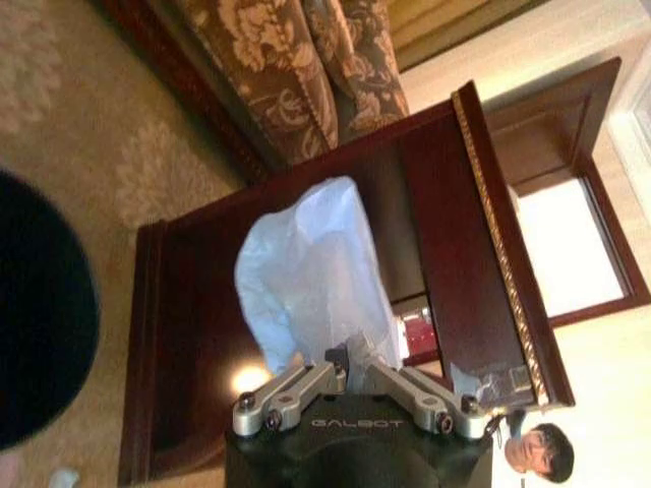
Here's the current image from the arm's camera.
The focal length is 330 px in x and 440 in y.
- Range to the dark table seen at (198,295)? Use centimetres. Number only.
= 74.0
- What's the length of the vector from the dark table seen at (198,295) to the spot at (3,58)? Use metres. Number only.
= 0.479
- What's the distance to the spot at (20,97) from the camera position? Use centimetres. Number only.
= 62.8
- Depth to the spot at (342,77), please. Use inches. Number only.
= 47.2
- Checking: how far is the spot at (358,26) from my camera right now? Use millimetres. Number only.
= 1498
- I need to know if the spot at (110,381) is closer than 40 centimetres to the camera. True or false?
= false
